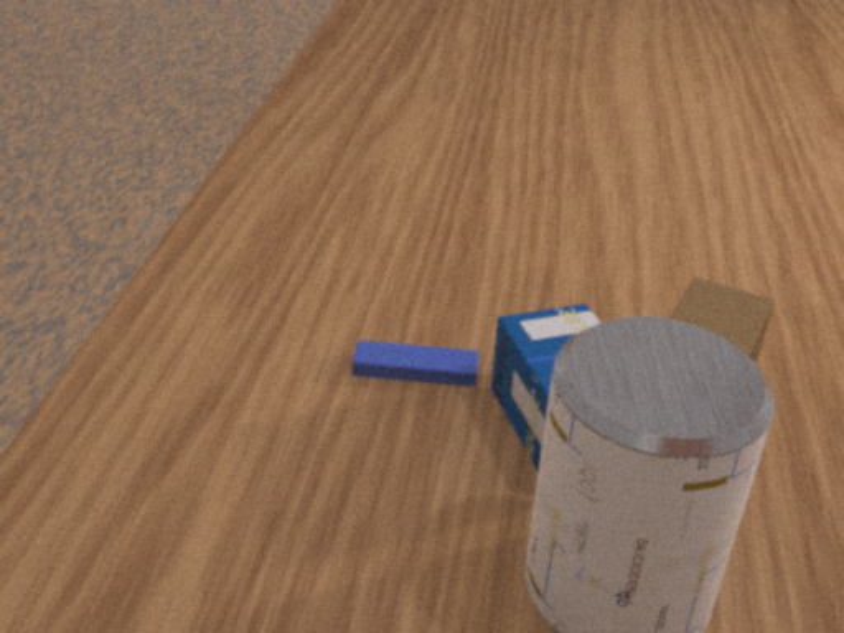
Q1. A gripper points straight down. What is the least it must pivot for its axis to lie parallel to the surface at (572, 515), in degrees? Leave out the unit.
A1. 0

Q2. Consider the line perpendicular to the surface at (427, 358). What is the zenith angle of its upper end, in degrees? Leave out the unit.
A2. 0

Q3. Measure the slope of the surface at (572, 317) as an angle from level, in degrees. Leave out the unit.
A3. 0

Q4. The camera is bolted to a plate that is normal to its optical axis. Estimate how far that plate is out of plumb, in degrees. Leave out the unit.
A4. 35

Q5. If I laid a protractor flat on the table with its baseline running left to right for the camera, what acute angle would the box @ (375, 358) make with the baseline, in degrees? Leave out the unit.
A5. 6

